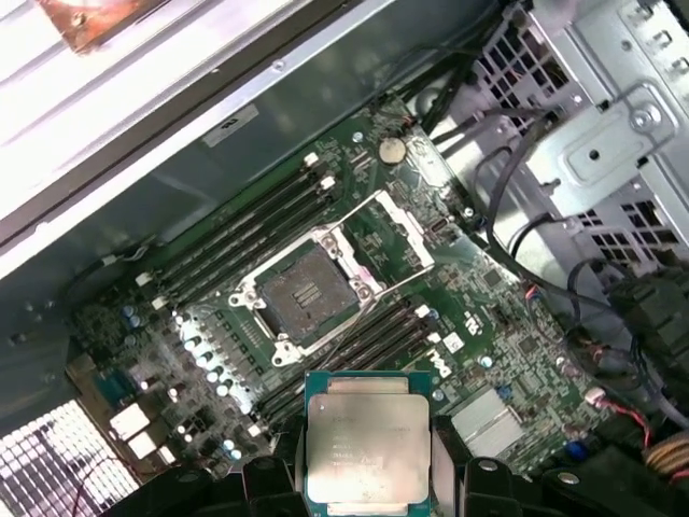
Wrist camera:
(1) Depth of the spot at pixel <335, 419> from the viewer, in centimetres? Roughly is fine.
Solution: About 15 cm.
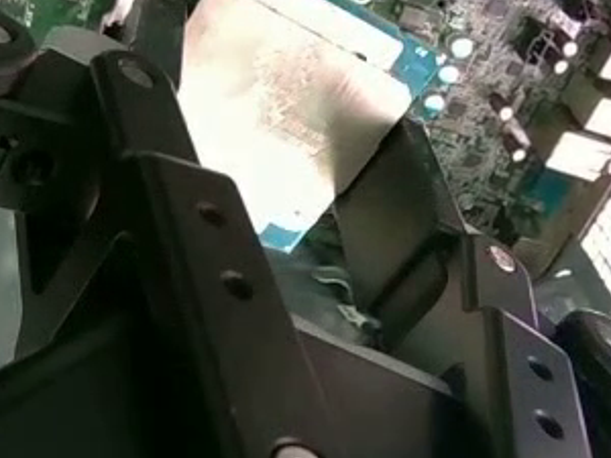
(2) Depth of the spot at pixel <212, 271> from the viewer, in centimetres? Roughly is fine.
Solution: About 8 cm.
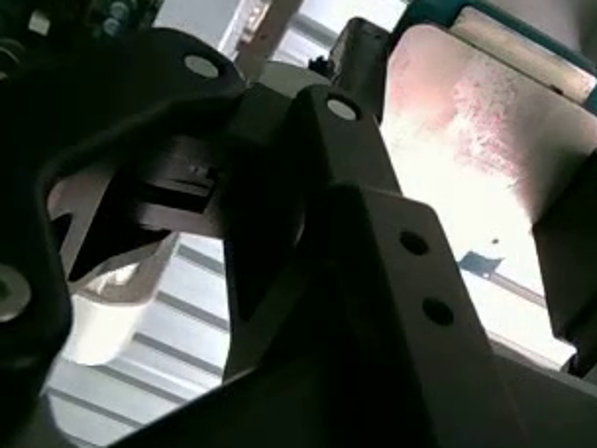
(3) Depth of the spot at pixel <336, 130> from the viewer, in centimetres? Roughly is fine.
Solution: About 11 cm.
